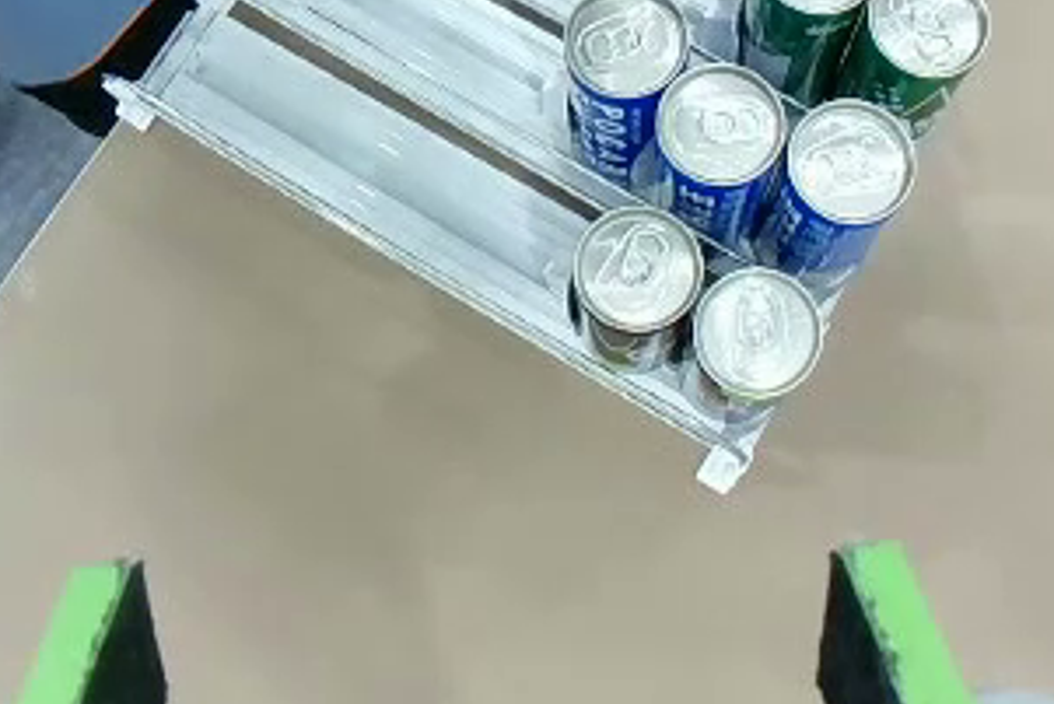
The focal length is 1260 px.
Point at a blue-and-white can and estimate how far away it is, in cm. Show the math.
Pixel: (849, 166)
Opposite edges: (786, 163), (884, 219)
Size in pixels = sqrt((884 - 786)^2 + (219 - 163)^2) = 113 px
Physical size: about 4.5 cm
Distance = focal length * physical size / size in pixels = 1260 * 4.5 / 113 = 50.2 cm
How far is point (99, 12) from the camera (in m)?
0.40
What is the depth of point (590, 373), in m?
0.61
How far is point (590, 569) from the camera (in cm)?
58.8
